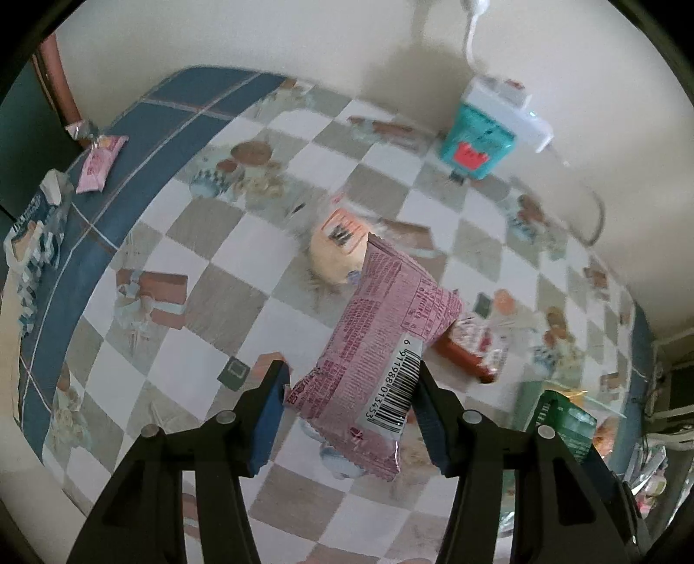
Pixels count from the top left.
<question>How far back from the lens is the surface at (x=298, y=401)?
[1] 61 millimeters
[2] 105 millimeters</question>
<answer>[2] 105 millimeters</answer>
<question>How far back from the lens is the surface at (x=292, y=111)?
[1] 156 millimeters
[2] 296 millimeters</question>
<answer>[2] 296 millimeters</answer>
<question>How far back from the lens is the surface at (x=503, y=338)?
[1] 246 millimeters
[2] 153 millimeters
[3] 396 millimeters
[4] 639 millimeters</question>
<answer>[1] 246 millimeters</answer>
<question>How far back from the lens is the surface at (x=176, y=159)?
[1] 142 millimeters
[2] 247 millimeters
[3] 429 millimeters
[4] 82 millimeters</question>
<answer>[2] 247 millimeters</answer>
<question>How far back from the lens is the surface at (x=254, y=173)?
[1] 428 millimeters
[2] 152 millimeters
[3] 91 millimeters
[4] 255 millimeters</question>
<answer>[4] 255 millimeters</answer>
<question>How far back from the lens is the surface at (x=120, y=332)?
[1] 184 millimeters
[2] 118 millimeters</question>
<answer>[1] 184 millimeters</answer>
